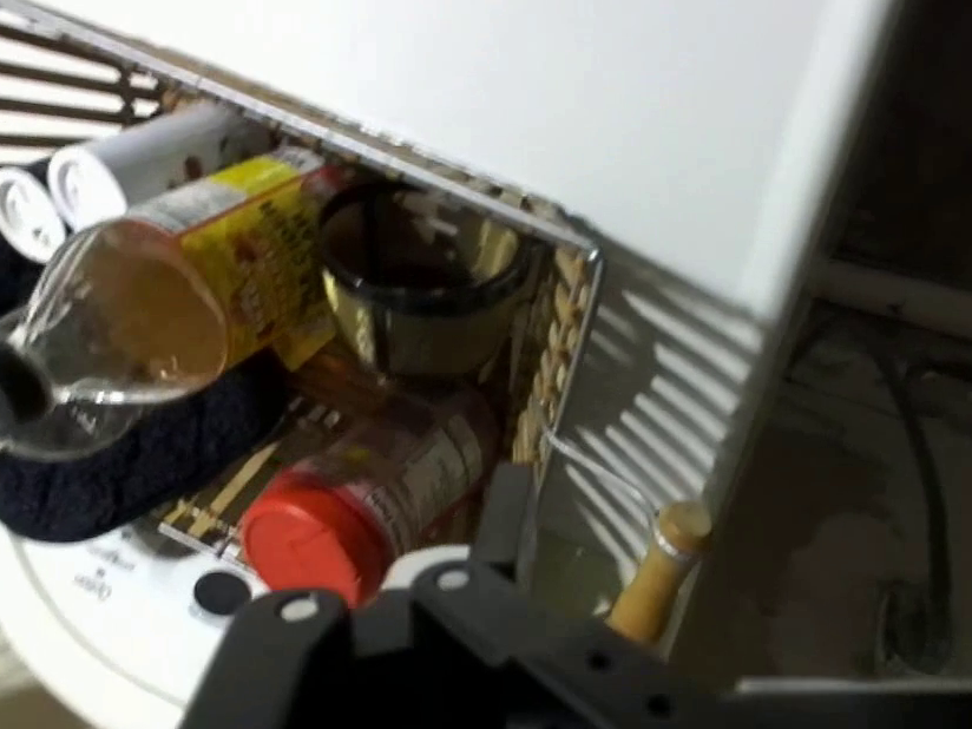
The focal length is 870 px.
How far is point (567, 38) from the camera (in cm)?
35.7
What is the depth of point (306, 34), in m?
0.402
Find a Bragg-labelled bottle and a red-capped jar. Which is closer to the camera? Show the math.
Bragg-labelled bottle: pixel (181, 286), depth ≈ 32.5 cm
Red-capped jar: pixel (363, 504), depth ≈ 37.9 cm
Compare the depths: 32.5 < 37.9
Answer: Bragg-labelled bottle
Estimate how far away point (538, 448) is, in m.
0.403
